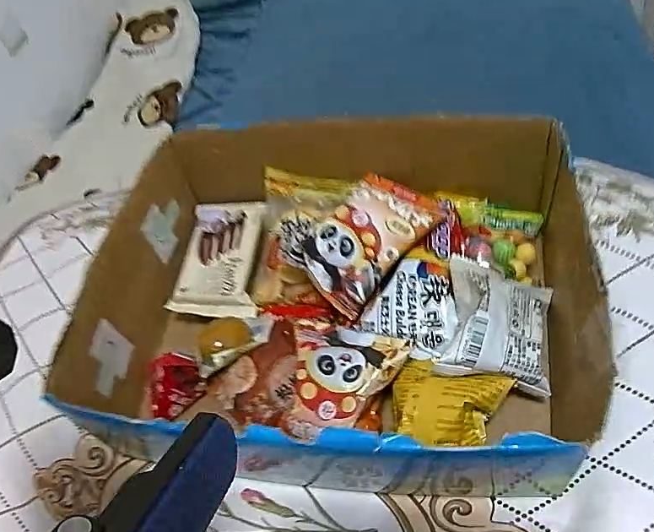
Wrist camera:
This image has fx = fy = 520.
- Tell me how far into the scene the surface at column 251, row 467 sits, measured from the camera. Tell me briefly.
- The surface at column 251, row 467 is at a depth of 11.9 in.
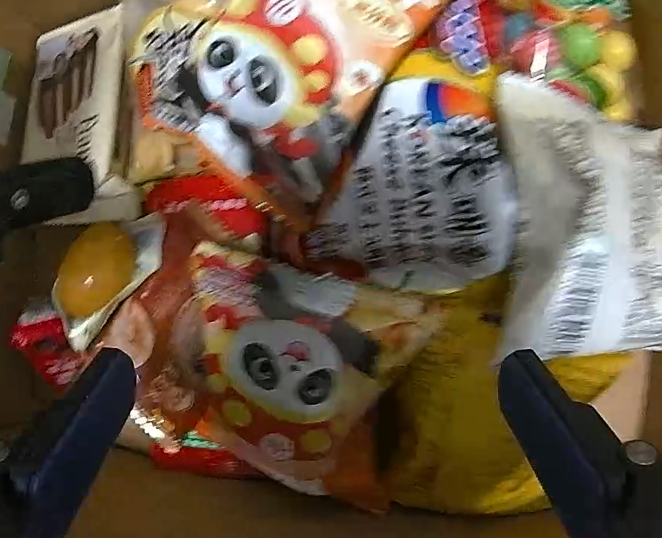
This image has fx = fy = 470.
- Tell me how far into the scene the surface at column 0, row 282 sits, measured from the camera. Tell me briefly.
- The surface at column 0, row 282 is at a depth of 8.1 in.
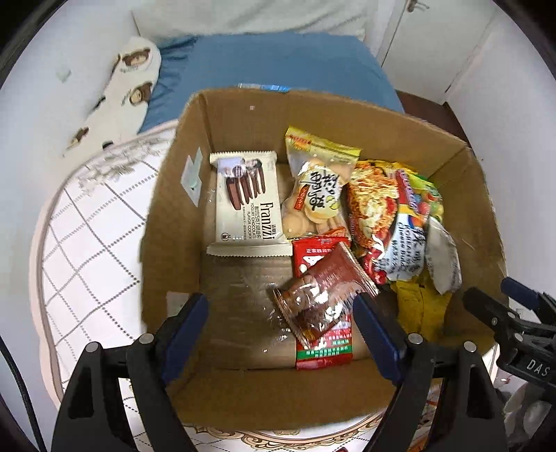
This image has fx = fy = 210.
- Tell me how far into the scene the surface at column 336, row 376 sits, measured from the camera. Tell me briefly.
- The surface at column 336, row 376 is at a depth of 6.2 in.
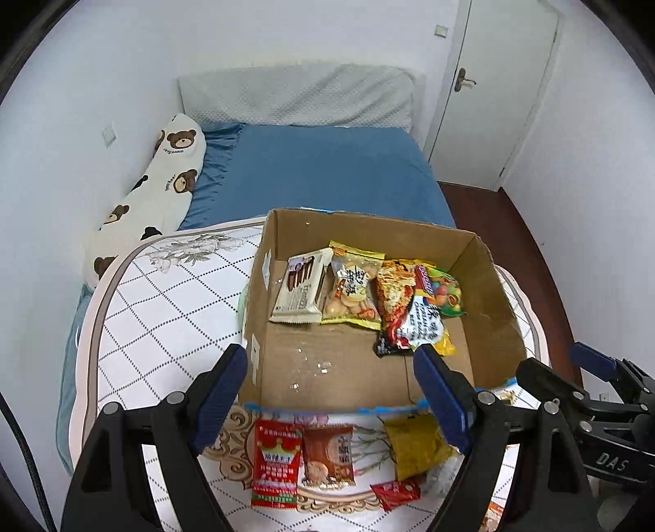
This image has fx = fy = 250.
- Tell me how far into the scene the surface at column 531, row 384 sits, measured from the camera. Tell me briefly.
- The surface at column 531, row 384 is at a depth of 3.8 in.
